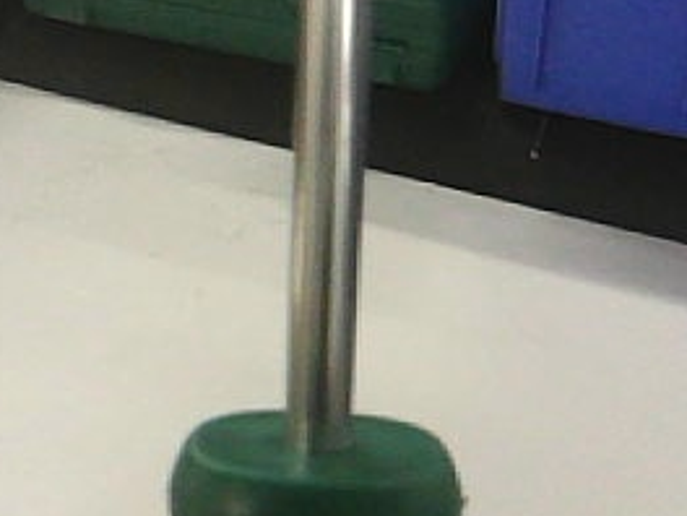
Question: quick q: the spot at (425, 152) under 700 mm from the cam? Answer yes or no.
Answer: no

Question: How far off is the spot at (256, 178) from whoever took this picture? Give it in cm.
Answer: ~89.0 cm

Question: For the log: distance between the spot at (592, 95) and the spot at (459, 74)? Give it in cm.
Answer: ~10.3 cm

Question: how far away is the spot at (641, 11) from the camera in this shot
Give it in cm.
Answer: ~81.2 cm

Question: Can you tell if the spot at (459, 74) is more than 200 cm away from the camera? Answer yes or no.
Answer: no

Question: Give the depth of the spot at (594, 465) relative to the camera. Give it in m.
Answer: ~0.669 m

